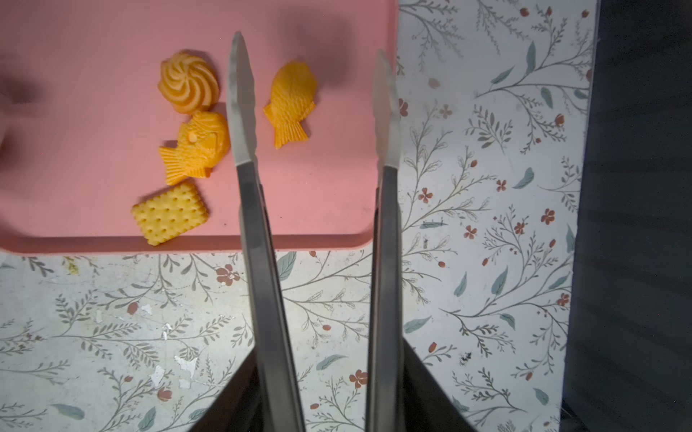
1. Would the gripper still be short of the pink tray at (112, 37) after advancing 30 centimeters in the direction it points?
No
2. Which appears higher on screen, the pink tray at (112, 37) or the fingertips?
In the camera image, the pink tray at (112, 37) appears higher than the fingertips.
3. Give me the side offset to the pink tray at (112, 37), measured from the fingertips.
Maybe 16.3 centimeters left.
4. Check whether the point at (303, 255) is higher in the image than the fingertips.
Yes.
